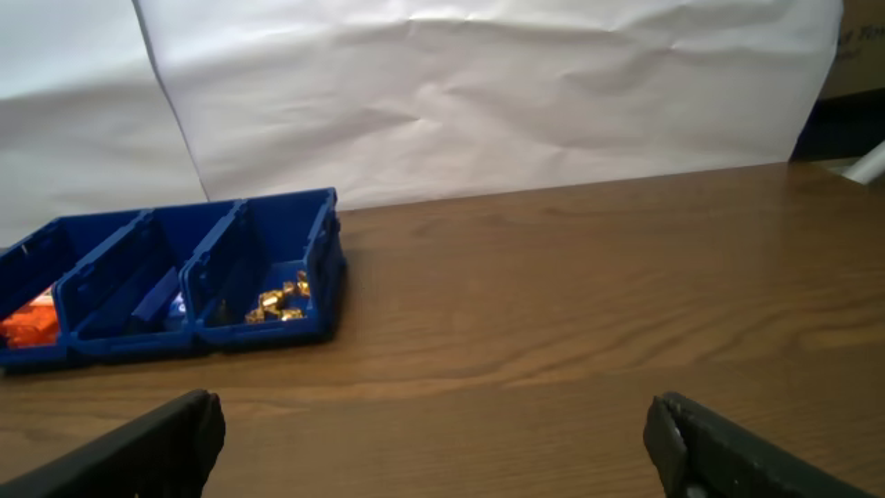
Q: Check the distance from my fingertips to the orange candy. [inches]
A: About 17.5 inches.
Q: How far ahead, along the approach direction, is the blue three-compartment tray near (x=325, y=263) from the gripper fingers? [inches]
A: About 10.6 inches.
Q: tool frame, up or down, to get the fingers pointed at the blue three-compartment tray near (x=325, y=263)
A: Down.
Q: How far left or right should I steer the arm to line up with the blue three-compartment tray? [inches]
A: Left 4.2 inches.
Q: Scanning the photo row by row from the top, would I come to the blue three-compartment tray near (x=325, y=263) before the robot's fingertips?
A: Yes.
